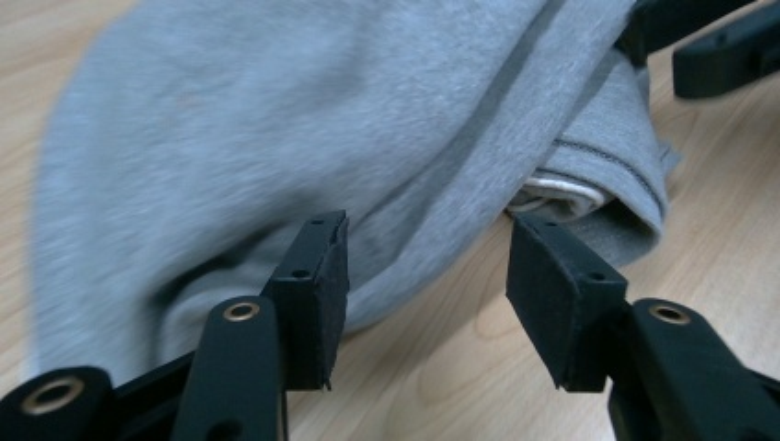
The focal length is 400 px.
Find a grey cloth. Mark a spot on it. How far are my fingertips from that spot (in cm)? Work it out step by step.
Where the fingertips would meet: at (426, 243), depth ~ 11.2 cm
Grey cloth: at (256, 114), depth ~ 13.2 cm
Ahead = object depth - fingertip depth = 13.2 - 11.2 = 2.0 cm
Right of the fingertips ~ -5.4 cm
Down from the fingertips ~ -4.2 cm
Total distance = sqrt(ahead**2 + right**2 + down**2) = sqrt(2.0**2 + (-5.4)**2 + (-4.2)**2) = 7.1 cm
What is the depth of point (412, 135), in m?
0.13
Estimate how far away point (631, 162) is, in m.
0.13
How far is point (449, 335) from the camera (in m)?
0.14
